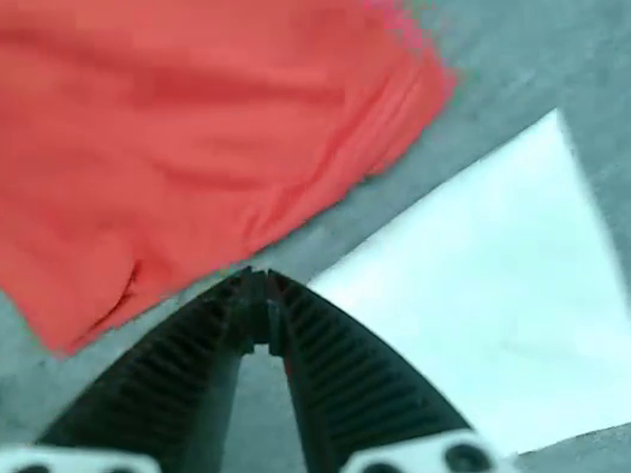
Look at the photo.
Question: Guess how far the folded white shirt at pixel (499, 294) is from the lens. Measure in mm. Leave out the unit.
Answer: 266

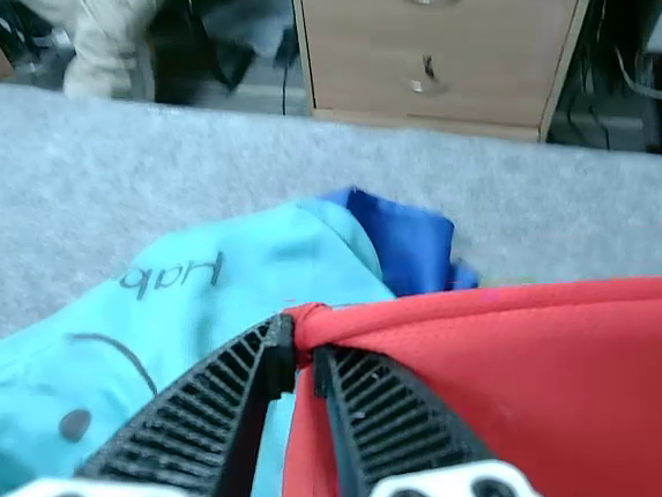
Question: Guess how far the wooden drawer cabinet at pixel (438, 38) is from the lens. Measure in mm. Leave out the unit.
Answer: 906

